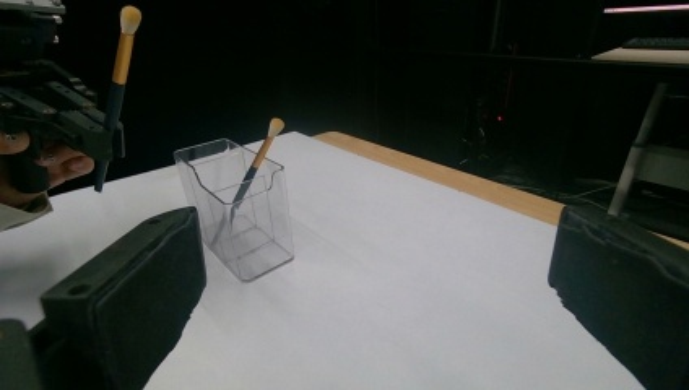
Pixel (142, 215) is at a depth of 17.8 in.
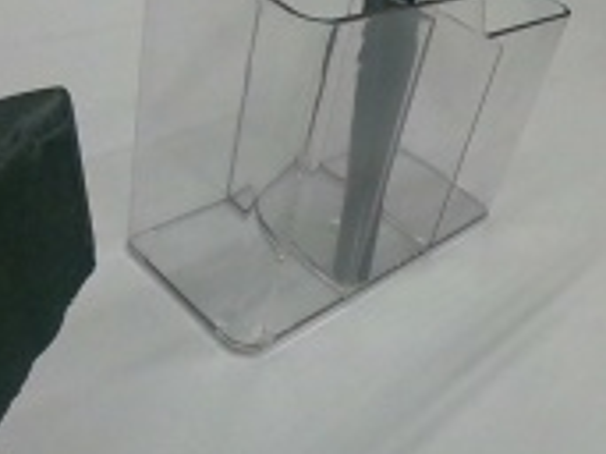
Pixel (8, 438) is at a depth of 7.4 in.
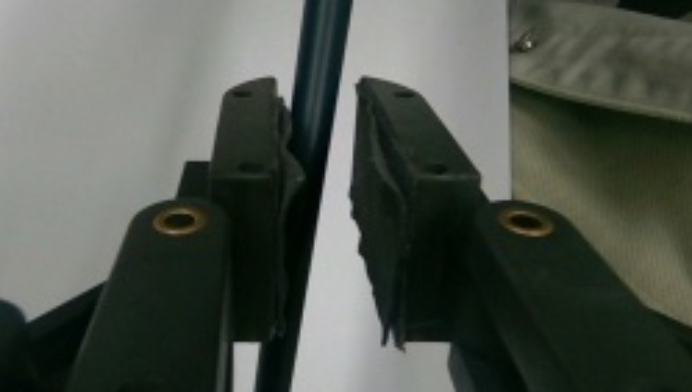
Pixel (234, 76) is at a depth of 8.4 in.
